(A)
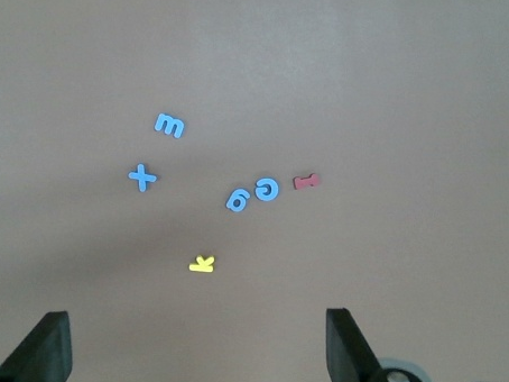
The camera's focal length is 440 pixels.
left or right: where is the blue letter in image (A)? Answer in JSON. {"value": "left"}
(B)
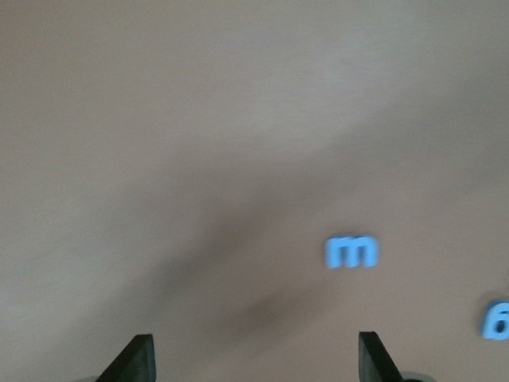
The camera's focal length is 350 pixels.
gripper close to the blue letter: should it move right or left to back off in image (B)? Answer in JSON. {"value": "left"}
